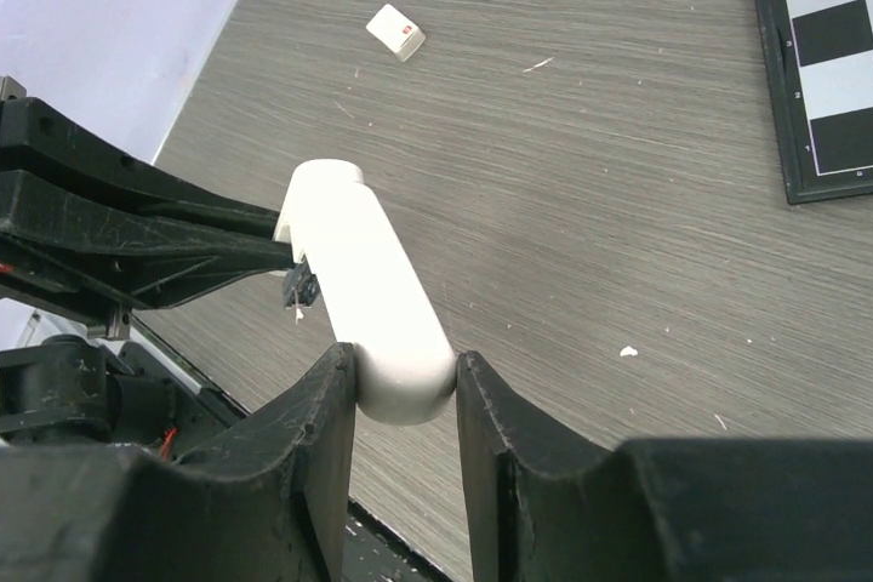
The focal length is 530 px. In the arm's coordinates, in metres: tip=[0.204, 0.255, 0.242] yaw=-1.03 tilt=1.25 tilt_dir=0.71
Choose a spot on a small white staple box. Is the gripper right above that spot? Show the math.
Small white staple box: pixel (391, 24)
Spot straight below the gripper: (407, 361)
Gap right in the picture ≈ -0.123 m
Gap up in the picture ≈ 0.366 m
Picture right, in the arm's axes = (cos(yaw), sin(yaw)) = (cos(-1.03), sin(-1.03)) = (0.515, -0.857)
Picture up, in the arm's axes = (-sin(yaw), cos(yaw)) = (0.857, 0.515)
Move = gap right × picture right + gap up × picture up = -0.123 × (0.515, -0.857) + 0.366 × (0.857, 0.515) = (0.250, 0.294) m
New position = tip + move = (0.204, 0.255) + (0.250, 0.294) = (0.454, 0.549) m
Distance to move = √(0.250² + 0.294²) = 0.386 m
Lined up (within 0.02 m)? 0.386 ≥ 0.02, so no
